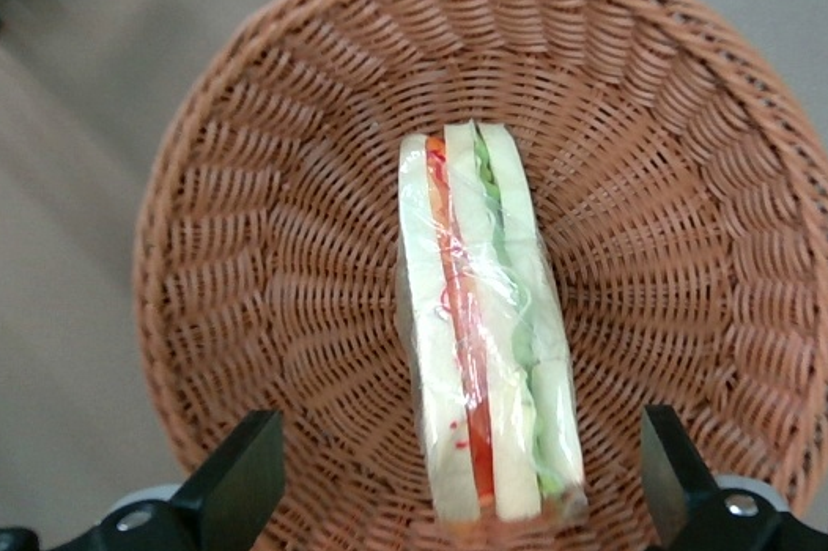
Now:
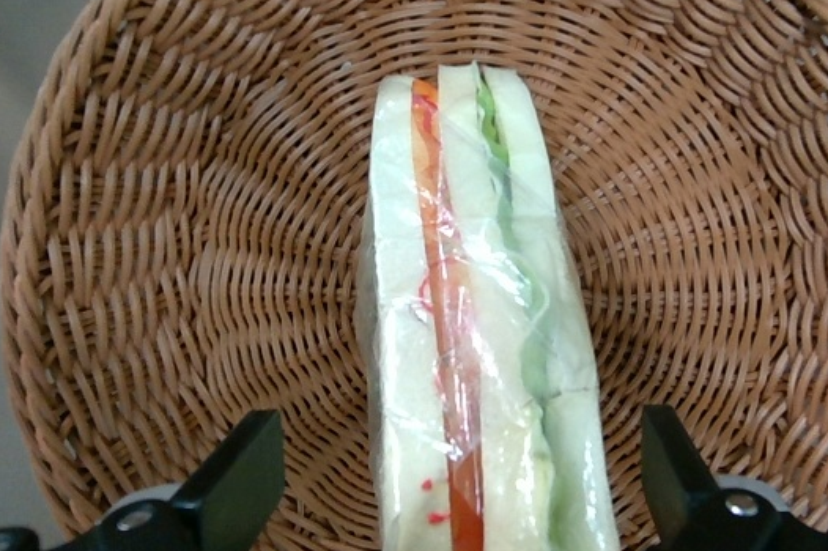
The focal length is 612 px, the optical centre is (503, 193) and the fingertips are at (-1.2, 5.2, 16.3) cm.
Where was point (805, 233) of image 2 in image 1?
[738, 231]
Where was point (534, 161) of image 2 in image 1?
[519, 196]
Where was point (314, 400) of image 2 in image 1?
[368, 386]
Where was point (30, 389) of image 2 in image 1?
[163, 387]
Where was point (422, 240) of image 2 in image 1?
[440, 262]
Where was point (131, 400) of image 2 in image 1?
[232, 393]
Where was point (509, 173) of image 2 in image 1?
[500, 208]
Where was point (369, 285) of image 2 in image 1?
[405, 296]
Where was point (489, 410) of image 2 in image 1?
[491, 375]
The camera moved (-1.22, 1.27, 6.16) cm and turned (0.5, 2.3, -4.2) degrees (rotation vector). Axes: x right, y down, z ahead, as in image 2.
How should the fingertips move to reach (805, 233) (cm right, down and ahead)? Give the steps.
Match in image 1: (738, 231)
Lens distortion: small
Without the rotation = (738, 231) rotated by (-0.5, -2.3, 4.2) degrees = (707, 252)
Shift in x = 707 − 805 = -98 px
Pixels from centre = 707 − 503 = 204 px
Depth = (focal length × move right − pixels from centre × move ahead) / shift = (612 × (-1.22) − 204 × 6.16) / (-98) = (-746.64 − 1256.64) / (-98) = -2003.28 / (-98) = 20.4 cm
Right of the camera = (x − centre x) × depth / focal length = (805 − 503) × 20.4 / 612 = 10.1 cm
Down from the camera = (y − centre y) × depth / focal length = (233 − 193) × 20.4 / 612 = 1.3 cm
Offset = (right, down, depth) − fingertips = (10.1, 1.3, 20.4) − (-1.2, 5.2, 16.3) = (11.3, -3.9, 4.1) cm
Would the fingertips close on that exact spot? no
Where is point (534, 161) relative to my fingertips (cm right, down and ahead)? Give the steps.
Match in image 1: (519, 196)
Lens distortion: small
Without the rotation = (519, 196) rotated by (-0.5, -2.3, 4.2) degrees = (494, 202)
Shift in y = 202 − 161 = 41 px
Pixels from centre = 202 − 193 = 9 px
Depth = (focal length × move down − pixels from centre × move ahead) / shift = (612 × 1.27 − 9 × 6.16) / 41 = (777.24 − 55.44) / 41 = 721.8 / 41 = 17.6 cm
Right of the camera = (x − centre x) × depth / focal length = (534 − 503) × 17.6 / 612 = 0.9 cm
Down from the camera = (y − centre y) × depth / focal length = (161 − 193) × 17.6 / 612 = -0.9 cm
Offset = (right, down, depth) − fingertips = (0.9, -0.9, 17.6) − (-1.2, 5.2, 16.3) = (2.1, -6.1, 1.3) cm
Would the fingertips close on that exact spot? no
